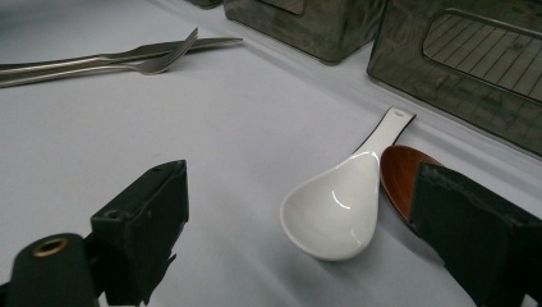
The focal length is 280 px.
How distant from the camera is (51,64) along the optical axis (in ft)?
0.786

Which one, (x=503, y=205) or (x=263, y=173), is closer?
(x=503, y=205)

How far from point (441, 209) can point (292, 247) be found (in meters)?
0.073

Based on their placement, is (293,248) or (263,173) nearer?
(293,248)

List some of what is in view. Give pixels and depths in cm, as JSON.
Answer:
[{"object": "glossy white spoon", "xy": [339, 207], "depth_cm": 13.9}, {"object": "brown wooden spoon", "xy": [400, 175], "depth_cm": 14.3}]

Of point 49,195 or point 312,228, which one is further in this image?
point 49,195

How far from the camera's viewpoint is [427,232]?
0.084 meters

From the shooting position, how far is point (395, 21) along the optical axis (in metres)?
0.179

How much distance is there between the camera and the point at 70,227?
0.145 m

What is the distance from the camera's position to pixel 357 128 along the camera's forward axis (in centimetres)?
18.4

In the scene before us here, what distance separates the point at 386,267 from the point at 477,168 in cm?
8.8

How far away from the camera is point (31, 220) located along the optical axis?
14.9cm

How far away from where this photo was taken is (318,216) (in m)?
0.135

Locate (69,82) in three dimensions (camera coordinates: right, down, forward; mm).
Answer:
(-170, -60, 233)

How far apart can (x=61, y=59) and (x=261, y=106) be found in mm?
206

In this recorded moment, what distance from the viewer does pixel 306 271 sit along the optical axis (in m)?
0.126

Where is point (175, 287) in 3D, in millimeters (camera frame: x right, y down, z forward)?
(-42, 60, 123)

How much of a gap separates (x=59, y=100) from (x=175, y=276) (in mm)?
183
